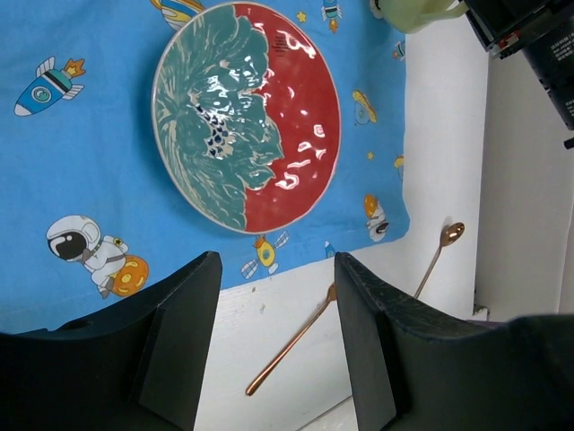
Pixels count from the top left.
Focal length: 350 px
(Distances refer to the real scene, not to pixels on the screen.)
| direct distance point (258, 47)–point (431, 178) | 0.39 m |
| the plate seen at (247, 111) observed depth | 0.34 m |
